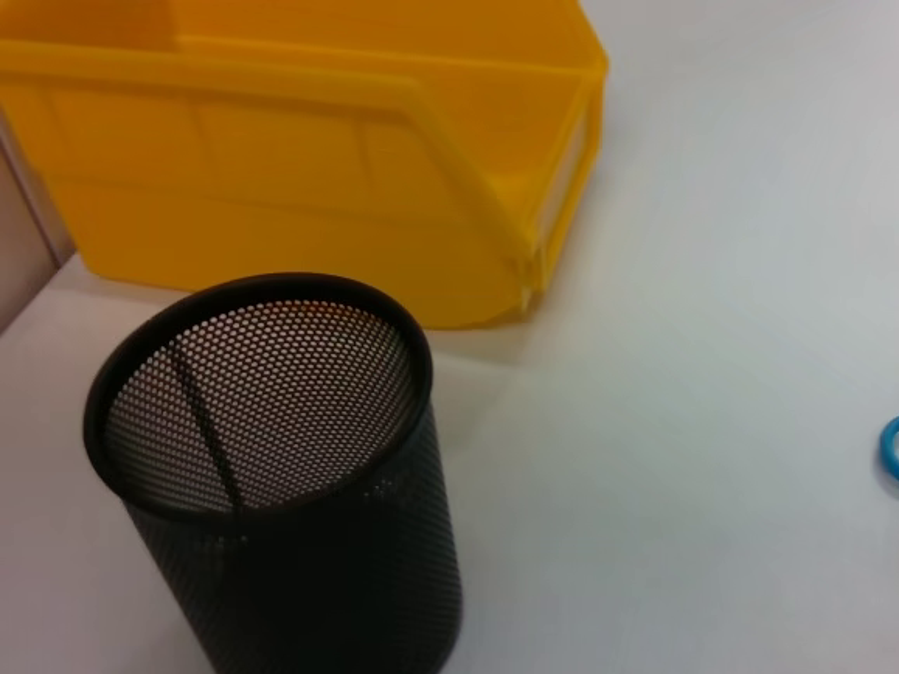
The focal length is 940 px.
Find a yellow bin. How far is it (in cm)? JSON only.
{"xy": [401, 146], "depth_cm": 31.3}
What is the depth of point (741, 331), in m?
0.377
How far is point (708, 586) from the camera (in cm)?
29.7
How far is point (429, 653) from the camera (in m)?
0.273
